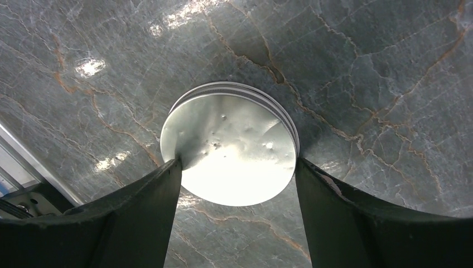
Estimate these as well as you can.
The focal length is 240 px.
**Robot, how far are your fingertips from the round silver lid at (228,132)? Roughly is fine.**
roughly 25 millimetres

